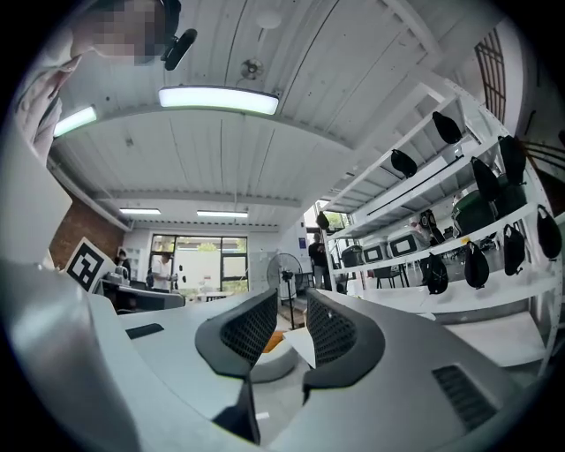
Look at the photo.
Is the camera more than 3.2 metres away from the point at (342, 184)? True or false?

true

